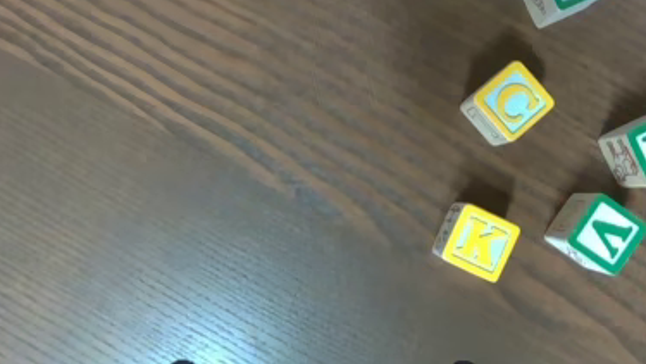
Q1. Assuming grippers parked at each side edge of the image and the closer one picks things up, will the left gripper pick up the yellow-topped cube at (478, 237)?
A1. No

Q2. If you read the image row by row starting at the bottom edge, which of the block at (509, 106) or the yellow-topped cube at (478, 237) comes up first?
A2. The yellow-topped cube

